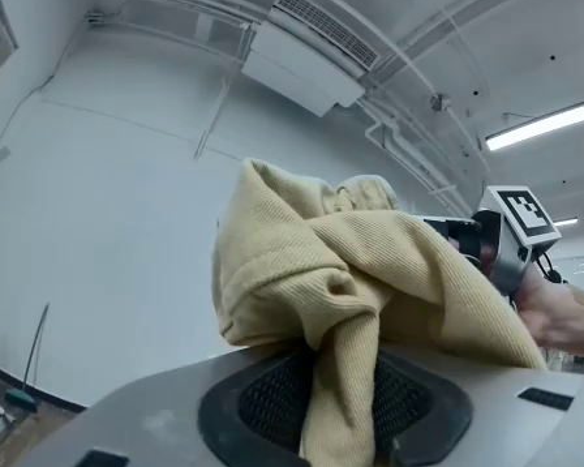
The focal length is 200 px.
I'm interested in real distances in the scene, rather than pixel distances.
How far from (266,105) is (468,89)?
2329 millimetres

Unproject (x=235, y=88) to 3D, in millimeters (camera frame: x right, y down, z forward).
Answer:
(-575, -1361, 1645)

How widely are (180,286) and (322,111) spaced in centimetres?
189.1

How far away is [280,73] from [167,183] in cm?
124.3

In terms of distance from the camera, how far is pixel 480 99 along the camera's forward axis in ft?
4.828

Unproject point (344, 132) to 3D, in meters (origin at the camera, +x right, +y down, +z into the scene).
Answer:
(0.600, -1.227, 2.178)

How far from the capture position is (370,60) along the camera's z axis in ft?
3.880

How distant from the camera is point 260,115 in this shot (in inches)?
67.98

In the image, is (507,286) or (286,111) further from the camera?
(286,111)

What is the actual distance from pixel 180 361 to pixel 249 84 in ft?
7.902

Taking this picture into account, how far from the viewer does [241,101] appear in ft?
5.455

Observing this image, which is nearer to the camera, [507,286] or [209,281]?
[507,286]

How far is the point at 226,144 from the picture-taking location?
5.099 ft

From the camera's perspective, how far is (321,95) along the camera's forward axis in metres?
1.559

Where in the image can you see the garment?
(342, 341)

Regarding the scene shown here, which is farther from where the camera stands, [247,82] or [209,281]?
[247,82]

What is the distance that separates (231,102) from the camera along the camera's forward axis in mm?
1617

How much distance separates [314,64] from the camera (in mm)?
1287
